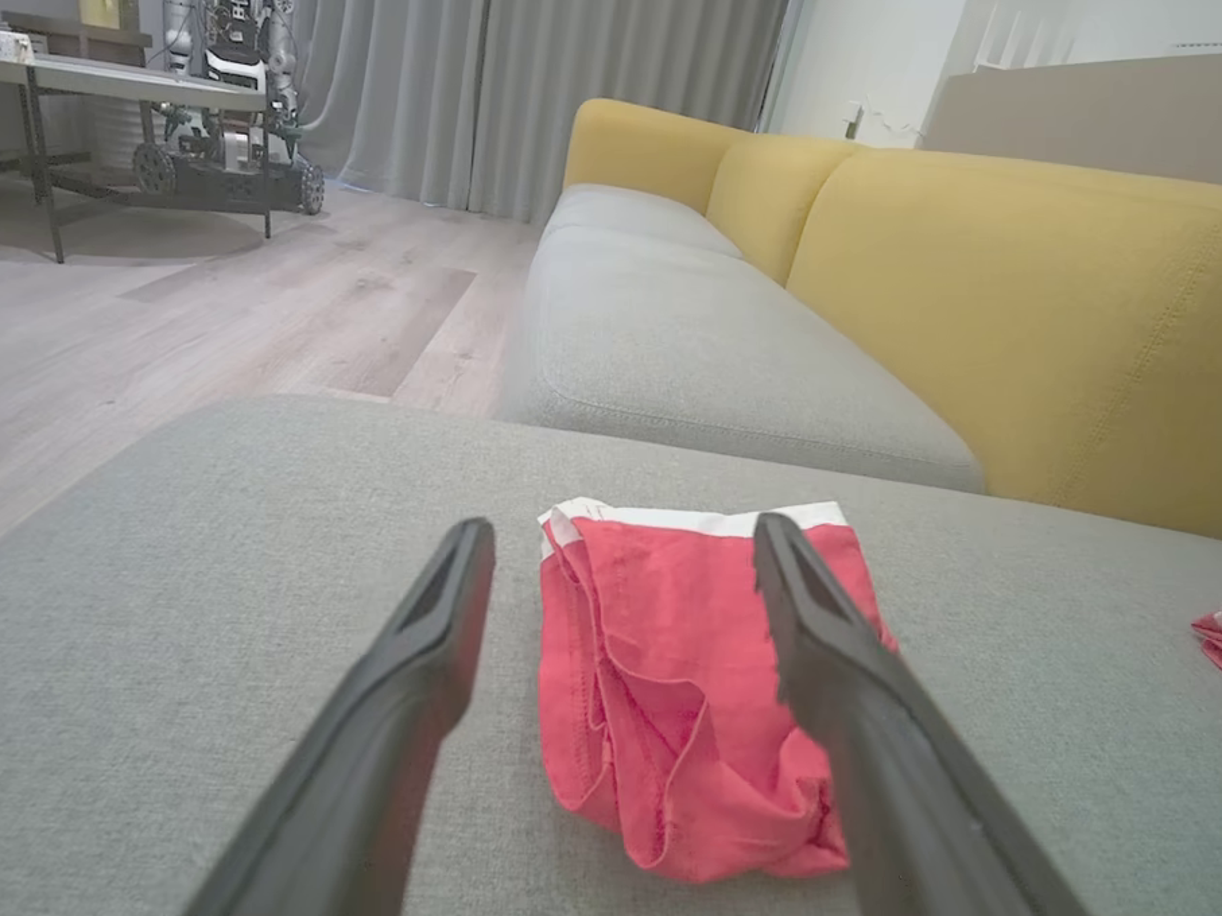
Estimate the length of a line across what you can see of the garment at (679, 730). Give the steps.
True span: about 13.9 cm
Edges: (635, 510), (710, 880)
Span in the image = sqrt((710 - 635)^2 + (880 - 510)^2) = 378 px
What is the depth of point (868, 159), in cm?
145.2
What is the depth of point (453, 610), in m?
0.084
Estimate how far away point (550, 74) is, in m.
3.357
